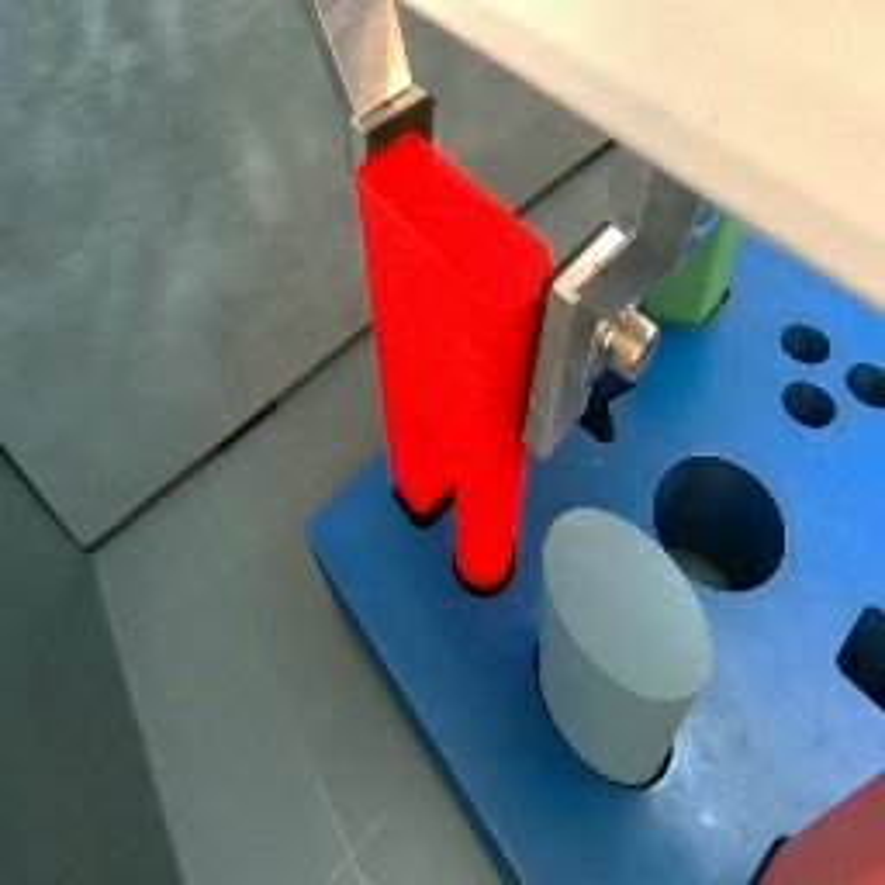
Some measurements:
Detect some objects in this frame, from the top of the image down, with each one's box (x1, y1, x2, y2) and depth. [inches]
1. green block: [643, 214, 740, 325], 9.0 in
2. blue board with holes: [308, 235, 885, 885], 8.0 in
3. gray oval cylinder: [539, 508, 712, 785], 4.8 in

